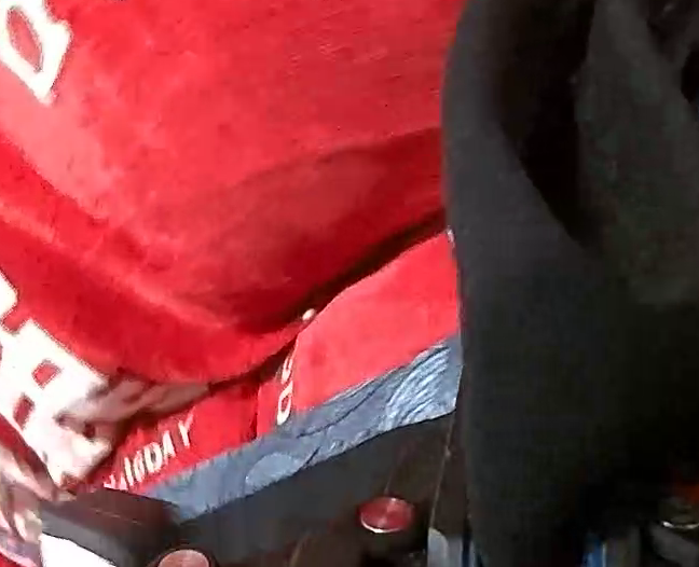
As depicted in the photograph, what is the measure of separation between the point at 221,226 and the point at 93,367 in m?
0.24

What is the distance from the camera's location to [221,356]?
0.51 metres

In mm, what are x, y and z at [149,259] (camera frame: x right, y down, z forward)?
(-126, -12, 401)

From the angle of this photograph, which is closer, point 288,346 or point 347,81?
point 347,81

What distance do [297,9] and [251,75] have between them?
0.133ft

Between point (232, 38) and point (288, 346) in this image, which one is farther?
point (288, 346)

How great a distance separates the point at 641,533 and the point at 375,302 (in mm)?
326

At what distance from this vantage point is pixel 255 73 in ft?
0.88

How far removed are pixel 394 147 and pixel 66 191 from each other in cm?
22.6

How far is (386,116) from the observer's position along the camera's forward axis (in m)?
0.27

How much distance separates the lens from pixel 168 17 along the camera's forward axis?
26.3cm

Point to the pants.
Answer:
[598, 218]

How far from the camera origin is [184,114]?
0.982ft

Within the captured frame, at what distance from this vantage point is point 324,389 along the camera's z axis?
16.90 inches

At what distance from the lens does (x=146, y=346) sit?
1.651 feet

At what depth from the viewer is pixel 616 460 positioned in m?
0.09

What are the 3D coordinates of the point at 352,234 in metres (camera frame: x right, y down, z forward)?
(0.001, -0.026, 0.352)

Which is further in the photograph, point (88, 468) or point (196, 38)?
point (88, 468)
